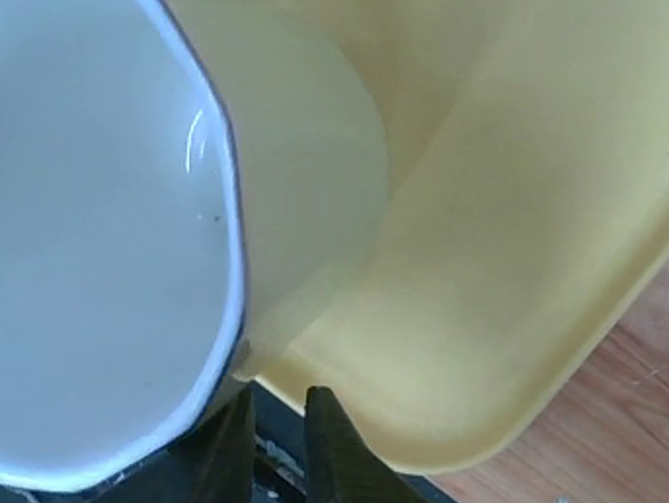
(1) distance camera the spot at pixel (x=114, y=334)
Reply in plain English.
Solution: 13.4 centimetres.
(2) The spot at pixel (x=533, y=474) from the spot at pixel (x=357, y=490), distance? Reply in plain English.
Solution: Around 13.1 centimetres, point to point.
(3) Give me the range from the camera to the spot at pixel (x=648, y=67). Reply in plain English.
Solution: About 17.7 centimetres.
